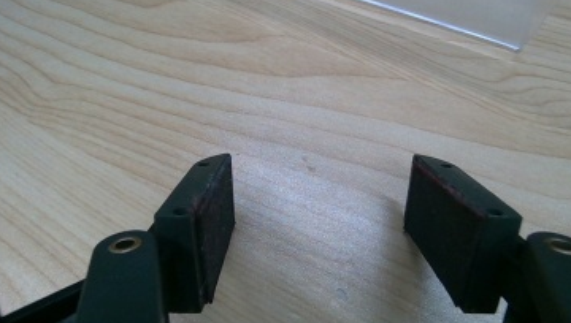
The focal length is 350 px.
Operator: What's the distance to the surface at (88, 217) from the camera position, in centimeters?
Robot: Maybe 11.1 cm.
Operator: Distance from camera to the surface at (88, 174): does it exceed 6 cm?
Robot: Yes.
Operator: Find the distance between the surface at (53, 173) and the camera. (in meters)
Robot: 0.120 m from the camera.
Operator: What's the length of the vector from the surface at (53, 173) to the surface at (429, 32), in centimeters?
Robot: Looks like 15.9 cm.
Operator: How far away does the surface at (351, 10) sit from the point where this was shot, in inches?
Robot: Maybe 6.3 in.
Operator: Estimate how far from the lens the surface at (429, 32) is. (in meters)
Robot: Depth: 0.151 m.
